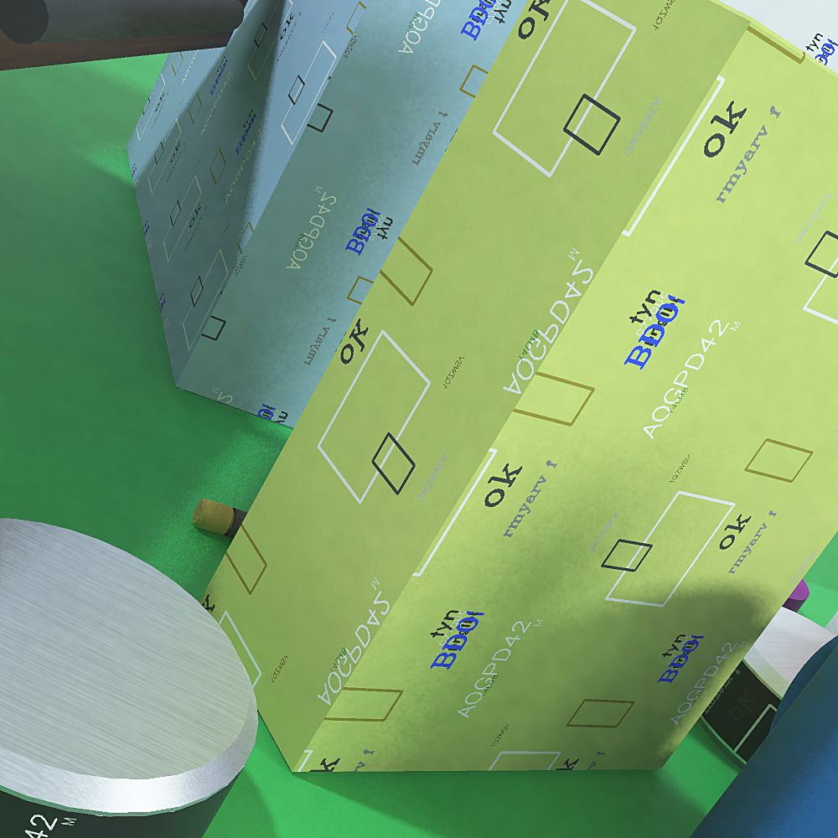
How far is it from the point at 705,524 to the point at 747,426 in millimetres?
31

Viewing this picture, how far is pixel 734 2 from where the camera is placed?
1.769ft

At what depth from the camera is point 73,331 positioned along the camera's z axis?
0.468m

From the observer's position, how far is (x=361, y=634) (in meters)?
0.300

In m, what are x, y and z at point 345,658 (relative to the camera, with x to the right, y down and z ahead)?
(-0.017, 0.057, 0.303)

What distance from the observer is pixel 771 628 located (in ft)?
1.516

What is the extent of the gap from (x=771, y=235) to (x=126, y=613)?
0.163 m

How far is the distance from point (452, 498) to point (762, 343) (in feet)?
0.279

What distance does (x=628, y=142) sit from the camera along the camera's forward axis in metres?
0.264

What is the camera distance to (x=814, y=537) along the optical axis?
369mm

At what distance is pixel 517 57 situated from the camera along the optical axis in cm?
29.4

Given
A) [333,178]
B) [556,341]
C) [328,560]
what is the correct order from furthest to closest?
[333,178] > [328,560] > [556,341]

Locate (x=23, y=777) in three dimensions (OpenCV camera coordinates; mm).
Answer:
(-68, 61, 219)

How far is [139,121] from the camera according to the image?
70.0 cm

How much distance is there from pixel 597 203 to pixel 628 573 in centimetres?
10.9

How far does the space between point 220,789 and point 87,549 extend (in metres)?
0.067

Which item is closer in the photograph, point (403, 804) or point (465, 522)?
point (465, 522)

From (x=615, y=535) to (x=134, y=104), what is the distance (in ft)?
1.917

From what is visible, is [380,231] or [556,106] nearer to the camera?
[556,106]

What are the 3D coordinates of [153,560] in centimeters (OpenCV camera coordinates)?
(-7.5, 4.0, 36.2)

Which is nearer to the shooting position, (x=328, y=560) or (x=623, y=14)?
(x=623, y=14)

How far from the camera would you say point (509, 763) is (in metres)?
0.358

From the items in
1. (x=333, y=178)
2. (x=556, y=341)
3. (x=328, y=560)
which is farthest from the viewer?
(x=333, y=178)
